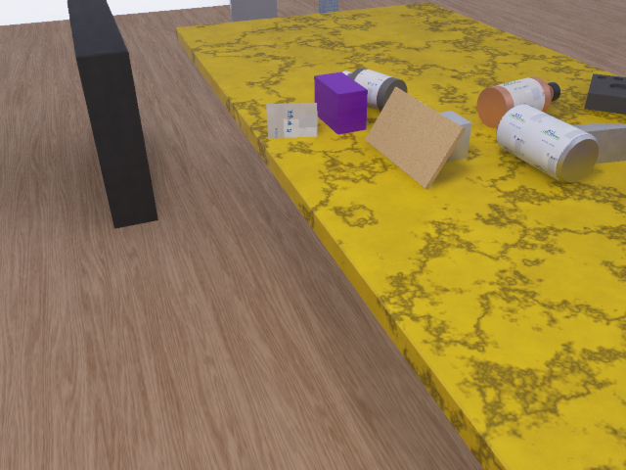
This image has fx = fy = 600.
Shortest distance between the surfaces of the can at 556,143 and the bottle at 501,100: 4.5 cm
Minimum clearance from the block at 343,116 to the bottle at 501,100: 17.4 cm
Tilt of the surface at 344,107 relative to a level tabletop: 90°
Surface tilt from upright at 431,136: 32°
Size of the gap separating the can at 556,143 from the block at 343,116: 19.1 cm
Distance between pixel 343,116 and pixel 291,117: 7.7 cm
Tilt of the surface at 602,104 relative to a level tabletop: 90°
